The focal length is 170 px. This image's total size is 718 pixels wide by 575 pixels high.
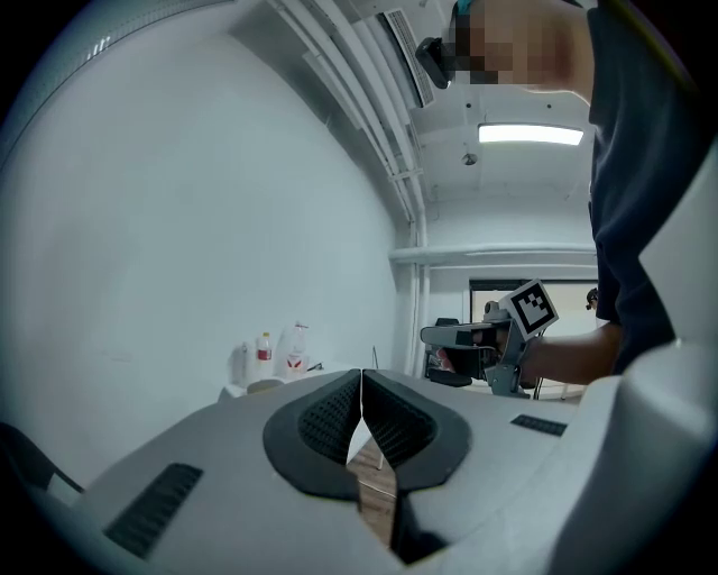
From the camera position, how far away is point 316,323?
1.11 metres

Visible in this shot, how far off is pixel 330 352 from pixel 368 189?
1813 millimetres

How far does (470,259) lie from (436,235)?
675mm

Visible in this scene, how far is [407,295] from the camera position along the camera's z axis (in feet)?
8.96

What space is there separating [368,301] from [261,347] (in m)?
1.26

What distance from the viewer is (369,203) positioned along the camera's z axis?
1891 millimetres

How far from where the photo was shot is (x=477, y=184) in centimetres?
228.9

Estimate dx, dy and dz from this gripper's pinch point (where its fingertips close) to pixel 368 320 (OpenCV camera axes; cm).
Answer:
(7.6, 31.3, 170.5)

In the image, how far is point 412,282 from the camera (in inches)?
101.55

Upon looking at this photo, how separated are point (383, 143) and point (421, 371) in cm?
289.7

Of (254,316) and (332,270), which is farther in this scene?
(332,270)

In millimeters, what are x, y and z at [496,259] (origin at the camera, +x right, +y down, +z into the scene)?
(2002, -399, 2096)

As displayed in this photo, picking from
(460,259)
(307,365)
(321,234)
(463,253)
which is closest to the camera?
(307,365)

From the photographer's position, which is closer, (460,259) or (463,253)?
(463,253)

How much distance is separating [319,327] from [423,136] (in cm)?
247.6

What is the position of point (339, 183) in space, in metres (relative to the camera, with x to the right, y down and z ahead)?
(-0.187, -0.903, 1.338)

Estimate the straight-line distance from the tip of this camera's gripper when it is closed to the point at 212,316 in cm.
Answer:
73.7

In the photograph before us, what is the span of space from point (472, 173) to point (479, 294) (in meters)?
1.97

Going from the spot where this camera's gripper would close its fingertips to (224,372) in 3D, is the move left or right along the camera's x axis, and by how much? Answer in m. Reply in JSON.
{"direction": "left", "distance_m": 0.586}

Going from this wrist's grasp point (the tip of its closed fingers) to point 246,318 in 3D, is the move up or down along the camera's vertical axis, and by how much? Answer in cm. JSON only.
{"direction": "down", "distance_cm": 8.9}

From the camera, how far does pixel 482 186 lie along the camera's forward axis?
228.8 centimetres

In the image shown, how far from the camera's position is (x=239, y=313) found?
0.65 meters

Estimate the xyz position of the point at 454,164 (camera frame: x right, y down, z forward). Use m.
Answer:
(1.433, -1.869, 2.052)

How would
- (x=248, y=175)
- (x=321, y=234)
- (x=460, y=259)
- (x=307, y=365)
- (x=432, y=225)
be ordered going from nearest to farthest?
(x=248, y=175) < (x=307, y=365) < (x=321, y=234) < (x=460, y=259) < (x=432, y=225)

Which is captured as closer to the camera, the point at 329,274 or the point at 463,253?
the point at 329,274

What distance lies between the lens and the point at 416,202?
2.48 m

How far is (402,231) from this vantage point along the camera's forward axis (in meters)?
2.81
